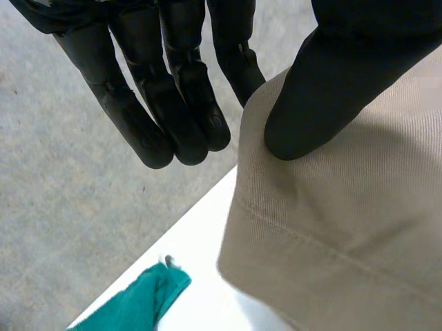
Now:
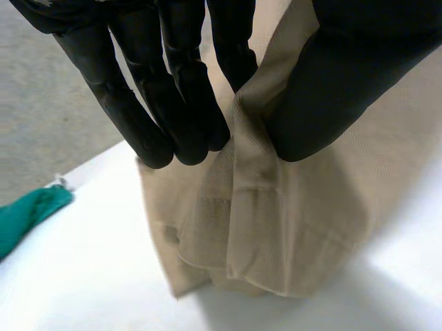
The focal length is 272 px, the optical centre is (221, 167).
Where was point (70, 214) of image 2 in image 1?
[204, 301]
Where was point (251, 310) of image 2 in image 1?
out of view
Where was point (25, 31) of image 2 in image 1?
[98, 110]
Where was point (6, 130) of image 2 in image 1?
[90, 213]
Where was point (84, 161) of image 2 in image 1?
[167, 228]
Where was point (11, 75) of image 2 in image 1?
[89, 156]
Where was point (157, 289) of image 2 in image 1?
out of view
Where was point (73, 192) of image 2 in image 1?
[185, 271]
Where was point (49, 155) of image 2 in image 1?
[133, 230]
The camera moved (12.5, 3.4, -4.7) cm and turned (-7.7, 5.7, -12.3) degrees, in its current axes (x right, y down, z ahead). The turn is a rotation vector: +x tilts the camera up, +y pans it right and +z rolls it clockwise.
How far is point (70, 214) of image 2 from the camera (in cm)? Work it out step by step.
Same point in image 1: (204, 301)
Lens distortion: small
Corrected for the turn = (204, 301) rotated by (7.7, -5.7, 12.3) degrees = (155, 251)
Disparity in x = 155 − 70 = 85 px
Pixels from centre = 155 − 221 = -66 px
Depth = (focal length × move right − pixels from centre × move ahead) / disparity = (272 × 12.5 − (-66) × (-4.7)) / 85 = (3400 − 310.2) / 85 = 3089.8 / 85 = 36.4 cm
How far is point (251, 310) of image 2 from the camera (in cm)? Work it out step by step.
Same point in image 1: out of view, so can't triangulate
Depth ≈ 17.9 cm
